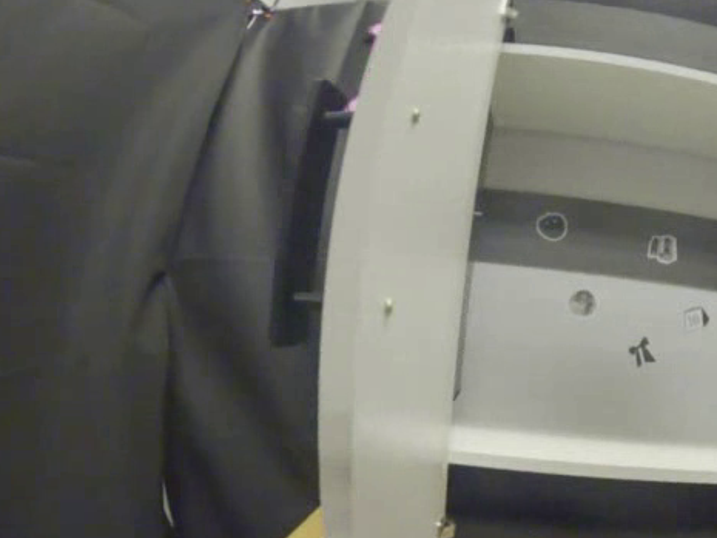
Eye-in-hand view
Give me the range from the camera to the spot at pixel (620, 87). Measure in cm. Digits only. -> 50.9
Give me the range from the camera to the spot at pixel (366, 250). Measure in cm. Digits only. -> 18.9
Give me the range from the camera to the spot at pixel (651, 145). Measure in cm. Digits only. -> 63.9
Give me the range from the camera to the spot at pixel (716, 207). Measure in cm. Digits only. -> 59.6
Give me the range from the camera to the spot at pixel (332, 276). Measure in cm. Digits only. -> 18.7
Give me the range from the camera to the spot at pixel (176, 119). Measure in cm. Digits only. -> 89.2
